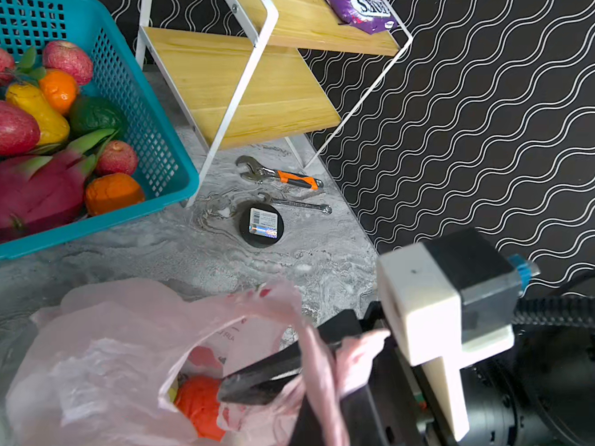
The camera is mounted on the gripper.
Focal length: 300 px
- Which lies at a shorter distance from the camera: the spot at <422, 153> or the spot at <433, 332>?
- the spot at <433, 332>
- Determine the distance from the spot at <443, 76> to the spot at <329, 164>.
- 37.0 centimeters
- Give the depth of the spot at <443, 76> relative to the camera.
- 51.9 centimeters
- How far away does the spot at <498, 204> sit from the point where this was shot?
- 51.3 centimeters
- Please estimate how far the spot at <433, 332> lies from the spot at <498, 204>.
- 53.5 centimeters
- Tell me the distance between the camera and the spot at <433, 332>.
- 9.9 centimeters
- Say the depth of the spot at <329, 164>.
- 81.9 centimeters
